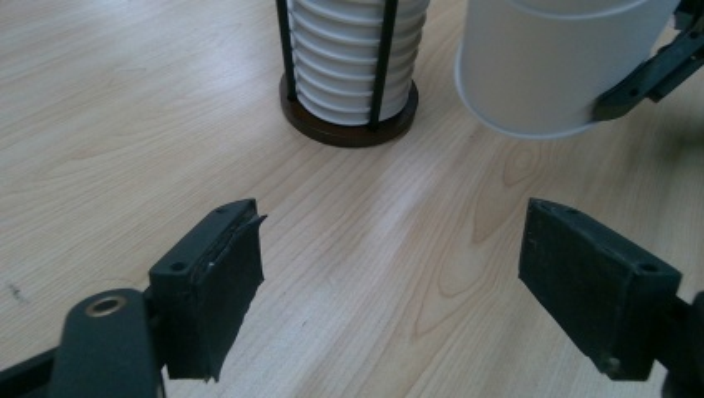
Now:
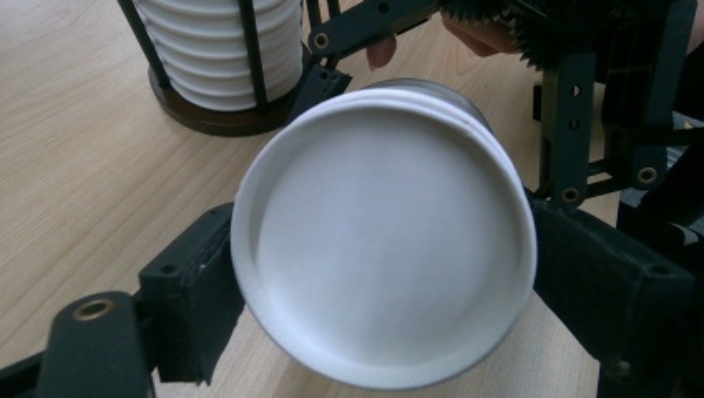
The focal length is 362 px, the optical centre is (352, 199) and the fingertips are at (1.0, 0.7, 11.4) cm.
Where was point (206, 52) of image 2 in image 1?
[337, 72]
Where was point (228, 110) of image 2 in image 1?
[343, 124]
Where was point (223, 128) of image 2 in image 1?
[336, 138]
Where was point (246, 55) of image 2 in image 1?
[373, 79]
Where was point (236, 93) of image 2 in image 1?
[353, 109]
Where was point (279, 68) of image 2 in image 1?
[394, 94]
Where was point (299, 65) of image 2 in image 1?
[407, 94]
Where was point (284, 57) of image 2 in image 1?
[400, 86]
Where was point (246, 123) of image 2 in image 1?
[357, 136]
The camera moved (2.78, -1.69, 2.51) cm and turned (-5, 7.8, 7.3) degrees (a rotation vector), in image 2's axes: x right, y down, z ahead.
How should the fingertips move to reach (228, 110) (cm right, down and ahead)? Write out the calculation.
In image 1: (343, 124)
Lens distortion: small
Without the rotation = (343, 124) rotated by (5, -7.8, -7.3) degrees = (281, 94)
Disparity in x = 281 - 228 = 53 px
Pixels from centre = 281 - 352 = -71 px
Depth = (focal length * move right - pixels from centre * move ahead) / disparity = (362 * 2.78 - (-71) * 2.51) / 53 = (1006.36 - (-178.21)) / 53 = 1184.57 / 53 = 22.4 cm
Right of the camera = (x - centre x) * depth / focal length = (228 - 352) * 22.4 / 362 = -7.7 cm
Down from the camera = (y - centre y) * depth / focal length = (110 - 199) * 22.4 / 362 = -5.5 cm
From the fingertips = (right, down, depth) - fingertips = (-7.7, -5.5, 22.4) - (1.0, 0.7, 11.4) = (-8.7, -6.2, 11.0) cm
Between the fingers? no
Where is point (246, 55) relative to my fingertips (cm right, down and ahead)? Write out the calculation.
In image 1: (373, 79)
Lens distortion: small
Without the rotation = (373, 79) rotated by (5, -7.8, -7.3) degrees = (306, 44)
Disparity in x = 306 - 246 = 60 px
Pixels from centre = 306 - 352 = -46 px
Depth = (focal length * move right - pixels from centre * move ahead) / disparity = (362 * 2.78 - (-46) * 2.51) / 60 = (1006.36 - (-115.46)) / 60 = 1121.82 / 60 = 18.7 cm
Right of the camera = (x - centre x) * depth / focal length = (246 - 352) * 18.7 / 362 = -5.5 cm
Down from the camera = (y - centre y) * depth / focal length = (55 - 199) * 18.7 / 362 = -7.4 cm
From the fingertips = (right, down, depth) - fingertips = (-5.5, -7.4, 18.7) - (1.0, 0.7, 11.4) = (-6.5, -8.1, 7.3) cm
Between the fingers? no
